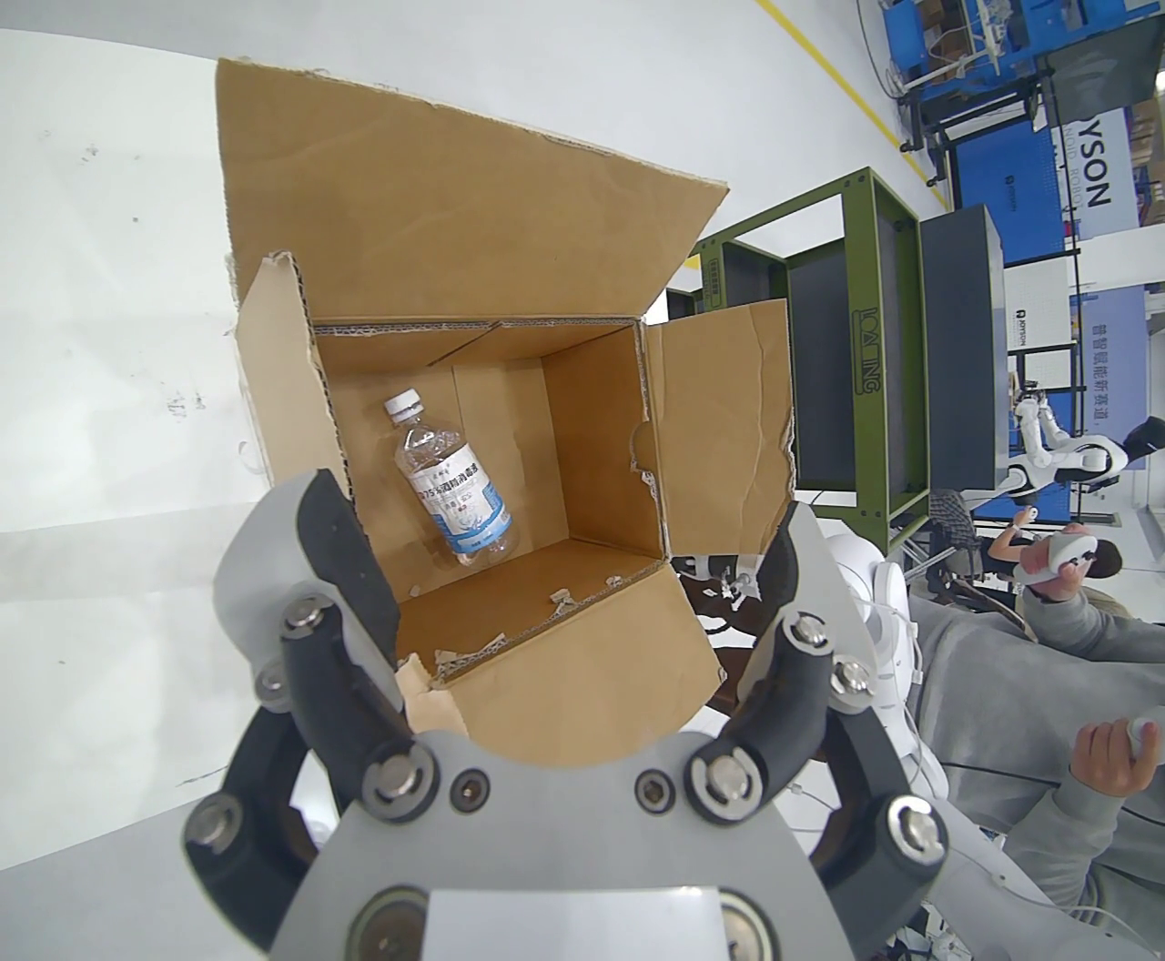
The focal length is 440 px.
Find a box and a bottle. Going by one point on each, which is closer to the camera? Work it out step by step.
Box: pixel (439, 209), depth ≈ 21.0 cm
Bottle: pixel (450, 500), depth ≈ 34.0 cm
Compare the depths: 21.0 < 34.0
Closer: box
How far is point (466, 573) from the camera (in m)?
0.466
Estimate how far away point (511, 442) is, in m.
0.498
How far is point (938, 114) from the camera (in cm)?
359.8
